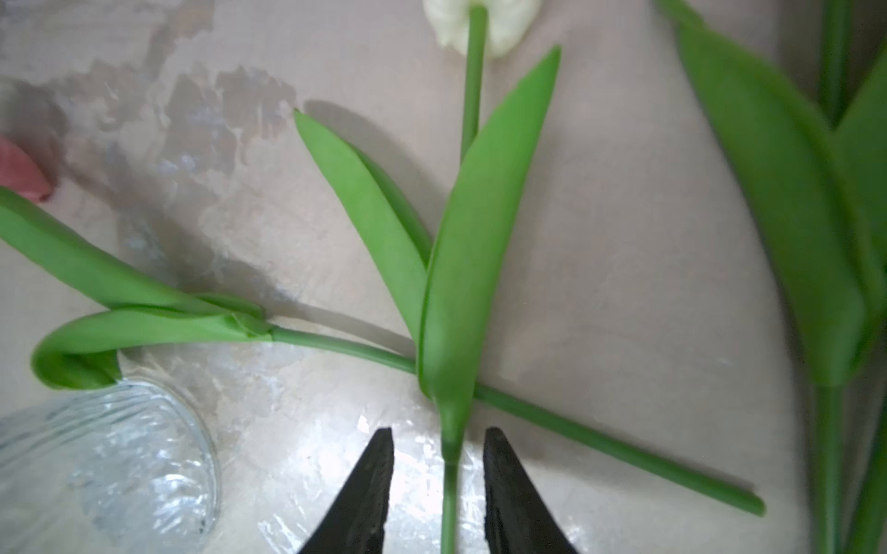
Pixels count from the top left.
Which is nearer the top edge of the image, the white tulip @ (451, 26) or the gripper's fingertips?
The white tulip @ (451, 26)
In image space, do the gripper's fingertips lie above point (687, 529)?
Yes
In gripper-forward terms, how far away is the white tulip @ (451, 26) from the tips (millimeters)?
Around 63 mm
